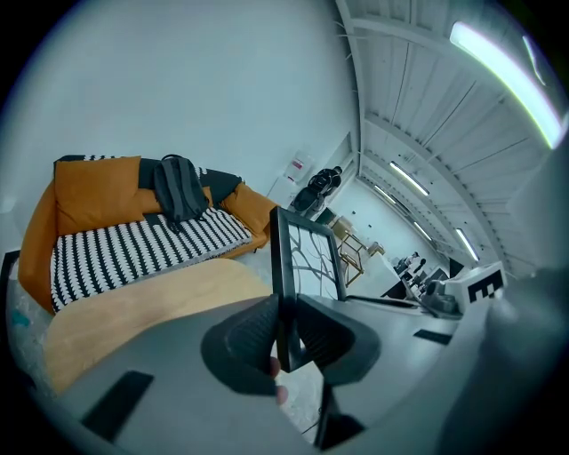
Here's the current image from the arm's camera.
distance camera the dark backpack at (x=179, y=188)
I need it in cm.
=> 74.1
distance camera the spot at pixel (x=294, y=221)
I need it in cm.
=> 14.5
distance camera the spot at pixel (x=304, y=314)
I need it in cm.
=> 9.2
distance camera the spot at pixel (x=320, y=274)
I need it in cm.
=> 14.0
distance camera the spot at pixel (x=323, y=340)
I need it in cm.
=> 6.9
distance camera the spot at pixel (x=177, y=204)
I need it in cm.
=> 71.2
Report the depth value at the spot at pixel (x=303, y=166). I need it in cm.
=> 174.9
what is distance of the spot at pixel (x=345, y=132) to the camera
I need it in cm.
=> 234.0
